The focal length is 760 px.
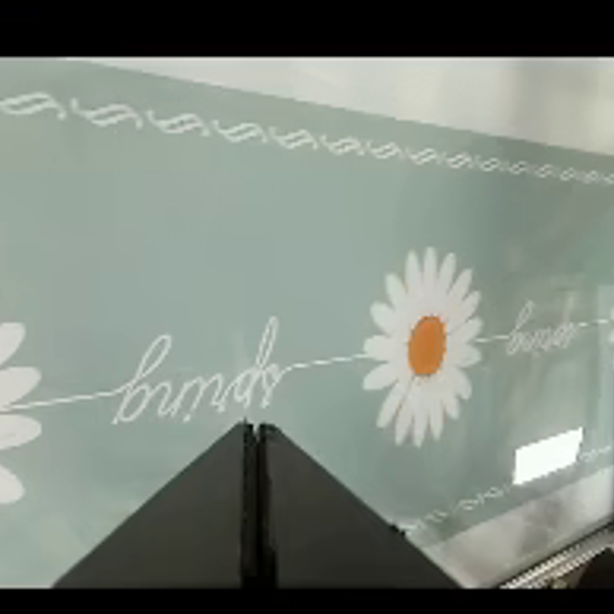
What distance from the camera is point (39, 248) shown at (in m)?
0.283

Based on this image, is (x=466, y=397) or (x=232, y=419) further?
(x=466, y=397)

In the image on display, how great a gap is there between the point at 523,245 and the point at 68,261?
1.098ft

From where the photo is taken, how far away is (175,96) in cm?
32.1

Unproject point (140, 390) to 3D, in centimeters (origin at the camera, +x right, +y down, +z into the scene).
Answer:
(-7.1, 3.6, 31.9)

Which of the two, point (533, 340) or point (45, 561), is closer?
point (45, 561)

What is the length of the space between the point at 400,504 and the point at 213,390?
167 mm

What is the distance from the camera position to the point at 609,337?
2.078ft

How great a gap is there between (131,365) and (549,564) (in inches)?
16.58

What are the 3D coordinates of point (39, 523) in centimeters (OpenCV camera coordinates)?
(-10.5, 8.5, 29.1)

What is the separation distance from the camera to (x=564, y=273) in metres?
0.570

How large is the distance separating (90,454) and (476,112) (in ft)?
1.020

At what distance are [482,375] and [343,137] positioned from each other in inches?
7.78

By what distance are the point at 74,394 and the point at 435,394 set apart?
0.795ft

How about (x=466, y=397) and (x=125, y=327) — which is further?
(x=466, y=397)

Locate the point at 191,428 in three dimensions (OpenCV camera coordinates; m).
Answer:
(-0.052, 0.055, 0.340)

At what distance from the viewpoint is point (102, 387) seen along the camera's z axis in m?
0.307

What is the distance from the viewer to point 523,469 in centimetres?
55.6

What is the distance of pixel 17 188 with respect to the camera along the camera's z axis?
276mm

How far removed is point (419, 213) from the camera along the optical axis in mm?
443

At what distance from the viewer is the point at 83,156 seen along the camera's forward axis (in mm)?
294
